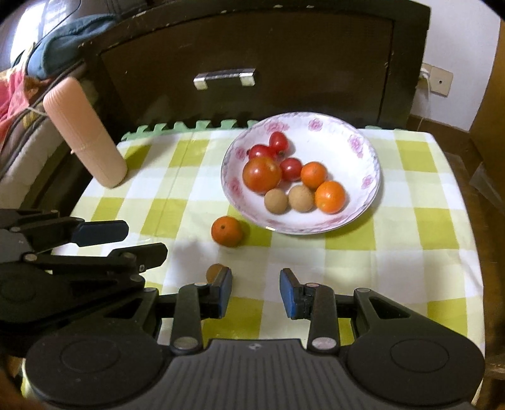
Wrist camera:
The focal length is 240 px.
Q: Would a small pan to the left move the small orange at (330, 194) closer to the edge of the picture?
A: yes
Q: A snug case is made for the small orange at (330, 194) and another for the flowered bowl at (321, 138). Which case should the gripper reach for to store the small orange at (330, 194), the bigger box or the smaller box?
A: the smaller box
